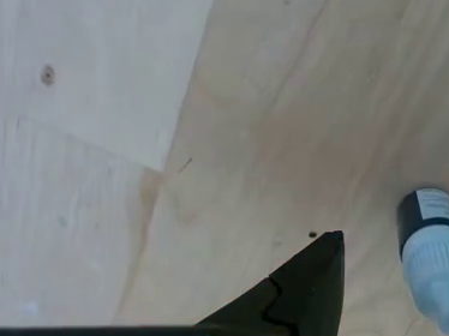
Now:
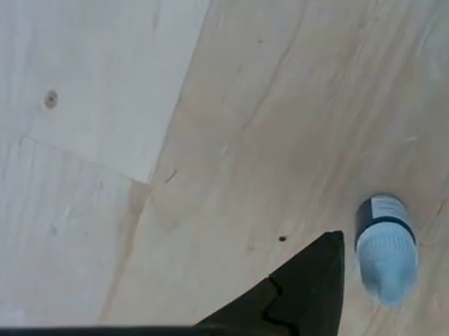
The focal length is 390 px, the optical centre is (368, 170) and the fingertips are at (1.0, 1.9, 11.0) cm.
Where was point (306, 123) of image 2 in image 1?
[342, 103]
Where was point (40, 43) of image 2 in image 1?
[30, 8]
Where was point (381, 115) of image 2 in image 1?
[431, 94]
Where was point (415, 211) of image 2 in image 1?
out of view
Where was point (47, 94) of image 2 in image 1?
[43, 69]
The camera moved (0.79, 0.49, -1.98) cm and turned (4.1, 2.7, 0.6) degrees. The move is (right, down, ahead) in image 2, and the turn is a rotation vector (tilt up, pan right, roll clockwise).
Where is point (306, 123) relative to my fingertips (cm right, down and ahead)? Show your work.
In image 1: (342, 103)
Lens distortion: small
With the camera's turn undone = (342, 103) rotated by (-4.1, -2.7, -0.6) degrees = (323, 132)
Shift in x = 323 - 306 = 17 px
Pixels from centre = 323 - 368 = -45 px
Depth = (focal length · move right - pixels from centre · move ahead) / shift = (390 · 0.79 - (-45) · (-1.98)) / 17 = (308.1 - 89.1) / 17 = 219 / 17 = 12.9 cm
Right of the camera = (x - centre x) · depth / focal length = (306 - 368) · 12.9 / 390 = -2.1 cm
Down from the camera = (y - centre y) · depth / focal length = (123 - 170) · 12.9 / 390 = -1.6 cm
From the fingertips = (right, down, depth) - fingertips = (-2.1, -1.6, 12.9) - (1.0, 1.9, 11.0) = (-3.1, -3.5, 1.9) cm
Between the fingers? no
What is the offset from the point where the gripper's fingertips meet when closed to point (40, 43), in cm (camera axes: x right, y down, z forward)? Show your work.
In image 1: (30, 8)
Lens distortion: small
With the camera's turn undone = (30, 8) rotated by (-4.1, -2.7, -0.6) degrees = (5, 37)
Shift in x = 5 - 40 = -35 px
Pixels from centre = 5 - 368 = -363 px
Depth = (focal length · move right - pixels from centre · move ahead) / shift = (390 · 0.79 - (-363) · (-1.98)) / (-35) = (308.1 - 718.74) / (-35) = -410.64 / (-35) = 11.7 cm
Right of the camera ≈ -10.0 cm
Down from the camera ≈ -3.9 cm
From the fingertips = (right, down, depth) - fingertips = (-10.0, -3.9, 11.7) - (1.0, 1.9, 11.0) = (-11.0, -5.8, 0.7) cm
Between the fingers? no
